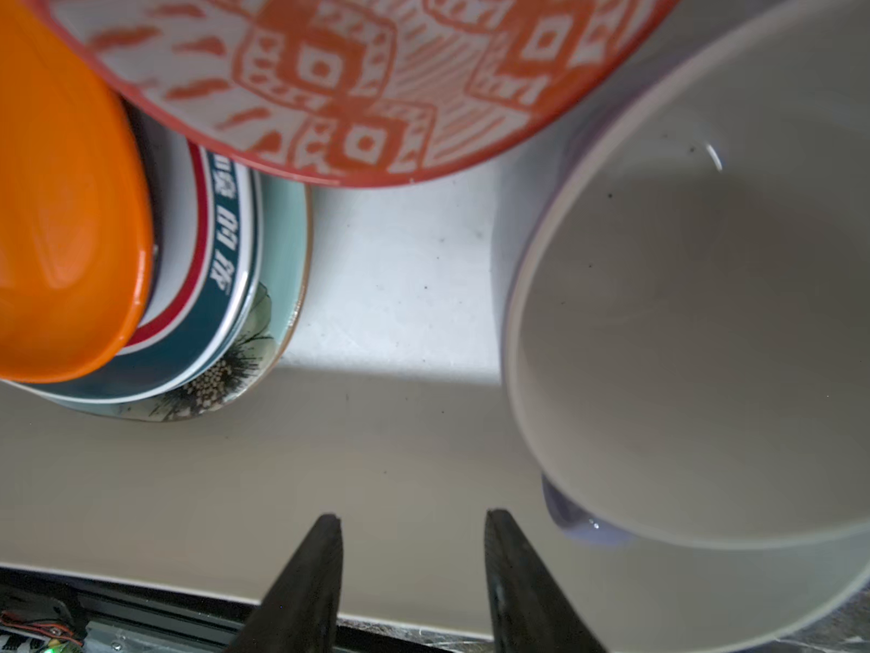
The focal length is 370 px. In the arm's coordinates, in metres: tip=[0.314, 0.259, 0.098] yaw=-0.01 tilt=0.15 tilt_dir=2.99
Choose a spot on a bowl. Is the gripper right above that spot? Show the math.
Bowl: at (340, 93)
Where the gripper would land: (437, 358)
Error right in the picture ≈ -0.019 m
Error up in the picture ≈ 0.094 m
Picture right, in the arm's axes = (cos(yaw), sin(yaw)) = (cos(-0.01), sin(-0.01)) = (1.000, -0.010)
Picture up, in the arm's axes = (-sin(yaw), cos(yaw)) = (0.010, 1.000)
Move = error right × picture right + error up × picture up = -0.019 × (1.000, -0.010) + 0.094 × (0.010, 1.000) = (-0.018, 0.094) m
Goal = tip + move = (0.314, 0.259) + (-0.018, 0.094) = (0.296, 0.353) m
Length of the move = √((-0.018)² + 0.094²) = 0.096 m
Lined up (within 0.02 m)? 0.096 ≥ 0.02, so no
